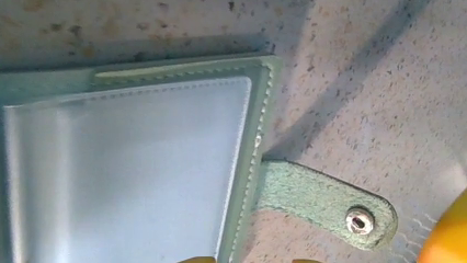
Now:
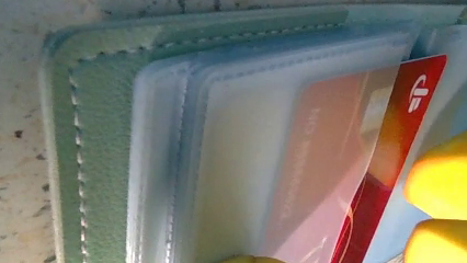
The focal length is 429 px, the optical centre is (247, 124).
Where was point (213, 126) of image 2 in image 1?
out of view
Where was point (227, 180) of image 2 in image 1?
out of view
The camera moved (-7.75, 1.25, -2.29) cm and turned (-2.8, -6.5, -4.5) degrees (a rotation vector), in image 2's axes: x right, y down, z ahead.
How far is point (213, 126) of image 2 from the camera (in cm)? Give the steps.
Same point in image 1: out of view, so can't triangulate
Depth ≈ 6.8 cm
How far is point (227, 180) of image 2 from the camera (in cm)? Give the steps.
Same point in image 1: out of view, so can't triangulate
Depth ≈ 7.7 cm
